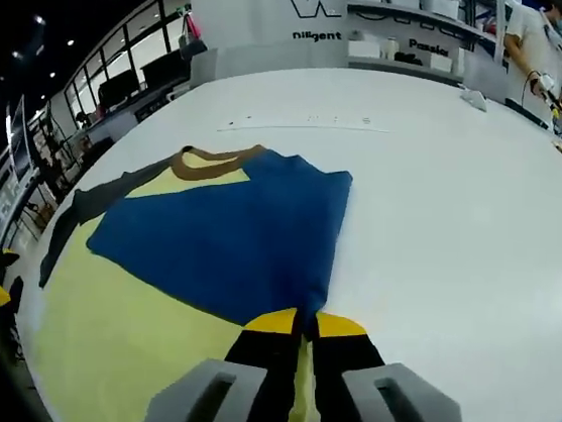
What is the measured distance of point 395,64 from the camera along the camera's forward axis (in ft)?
4.128

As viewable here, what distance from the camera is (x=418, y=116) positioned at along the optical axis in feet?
0.998

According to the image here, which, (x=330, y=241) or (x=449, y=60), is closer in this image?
(x=330, y=241)

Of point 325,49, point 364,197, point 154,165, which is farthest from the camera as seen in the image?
point 325,49

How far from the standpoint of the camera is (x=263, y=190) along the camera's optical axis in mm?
190

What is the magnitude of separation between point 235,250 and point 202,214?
0.058 meters

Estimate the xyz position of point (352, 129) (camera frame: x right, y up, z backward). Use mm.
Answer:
(101, 118, -277)

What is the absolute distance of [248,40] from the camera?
5.838 ft

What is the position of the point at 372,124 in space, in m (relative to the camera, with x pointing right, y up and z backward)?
(0.138, 0.134, -0.286)

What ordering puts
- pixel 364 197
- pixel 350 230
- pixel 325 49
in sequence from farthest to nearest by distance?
pixel 325 49 → pixel 364 197 → pixel 350 230

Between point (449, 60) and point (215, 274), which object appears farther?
point (449, 60)

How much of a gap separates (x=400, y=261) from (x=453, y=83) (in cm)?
241.3

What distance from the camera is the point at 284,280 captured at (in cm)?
12.8

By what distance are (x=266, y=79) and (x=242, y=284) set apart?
0.710 metres

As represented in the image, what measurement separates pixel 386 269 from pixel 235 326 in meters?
0.109

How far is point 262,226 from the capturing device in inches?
6.34

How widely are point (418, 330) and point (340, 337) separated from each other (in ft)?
0.219

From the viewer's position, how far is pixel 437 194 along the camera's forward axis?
0.557 ft

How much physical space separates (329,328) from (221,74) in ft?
7.333

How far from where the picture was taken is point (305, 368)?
9.4cm

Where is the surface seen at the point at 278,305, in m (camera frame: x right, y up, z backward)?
(-0.002, -0.056, -0.119)

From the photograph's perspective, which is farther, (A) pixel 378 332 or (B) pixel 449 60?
(B) pixel 449 60

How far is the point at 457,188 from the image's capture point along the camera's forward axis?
17.1 cm
